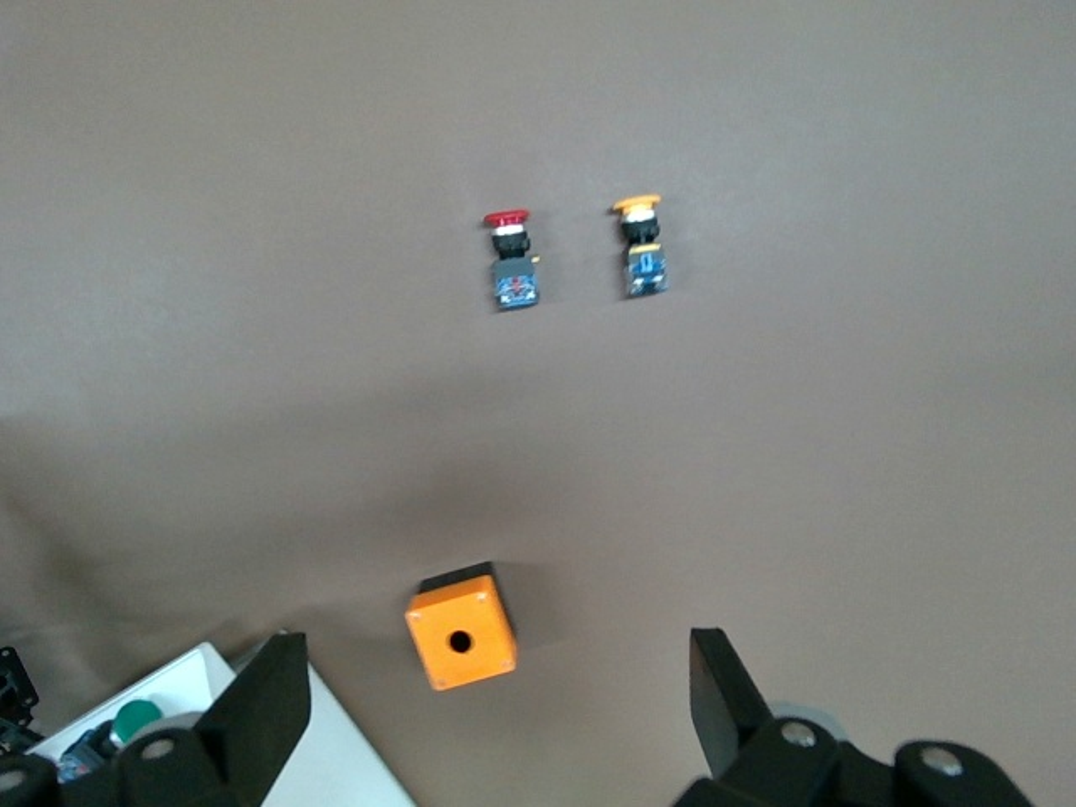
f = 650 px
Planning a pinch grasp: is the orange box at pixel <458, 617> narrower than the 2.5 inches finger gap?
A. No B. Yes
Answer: A
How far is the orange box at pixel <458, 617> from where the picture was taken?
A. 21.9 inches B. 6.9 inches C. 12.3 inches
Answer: A
